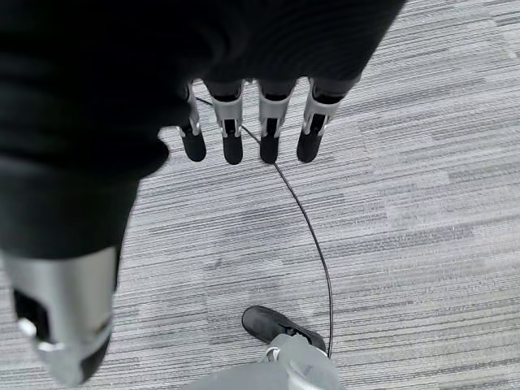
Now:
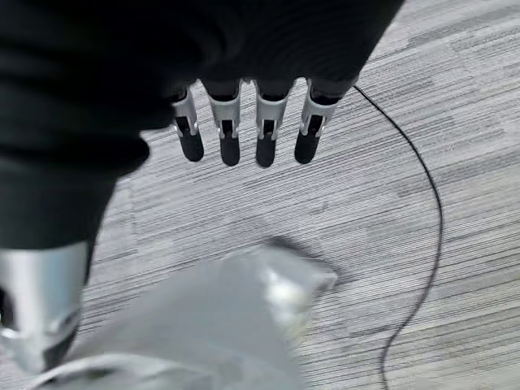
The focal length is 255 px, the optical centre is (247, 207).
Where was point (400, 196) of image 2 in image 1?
[284, 263]
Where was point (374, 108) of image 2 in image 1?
[279, 175]
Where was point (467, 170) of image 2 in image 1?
[345, 248]
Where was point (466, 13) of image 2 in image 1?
[380, 92]
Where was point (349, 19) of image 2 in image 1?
on the gripper
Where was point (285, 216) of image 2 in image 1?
[183, 267]
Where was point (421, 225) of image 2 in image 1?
[296, 294]
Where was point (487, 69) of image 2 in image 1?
[385, 152]
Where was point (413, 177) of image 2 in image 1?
[298, 247]
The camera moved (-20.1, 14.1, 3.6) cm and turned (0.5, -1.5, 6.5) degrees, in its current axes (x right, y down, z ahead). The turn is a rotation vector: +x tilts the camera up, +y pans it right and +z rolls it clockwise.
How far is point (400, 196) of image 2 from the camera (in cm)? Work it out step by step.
In image 1: (284, 263)
Lens distortion: small
Corrected for the turn = (284, 263) rotated by (-0.5, 1.5, -6.5) degrees = (297, 261)
Disparity in x = 297 − 400 = -103 px
Pixels from centre = 297 − 247 = 50 px
Depth = (focal length × move right − pixels from centre × move ahead) ÷ disparity = (255 × (-20.1) − 50 × 3.6) ÷ (-103) = (-5125.5 − 180) ÷ (-103) = -5305.5 ÷ (-103) = 51.5 cm
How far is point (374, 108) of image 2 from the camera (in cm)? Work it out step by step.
In image 1: (279, 175)
Lens distortion: small
Corrected for the turn = (279, 175) rotated by (-0.5, 1.5, -6.5) degrees = (282, 173)
Disparity in x = 282 − 374 = -92 px
Pixels from centre = 282 − 247 = 35 px
Depth = (focal length × move right − pixels from centre × move ahead) ÷ disparity = (255 × (-20.1) − 35 × 3.6) ÷ (-92) = (-5125.5 − 126) ÷ (-92) = -5251.5 ÷ (-92) = 57.1 cm
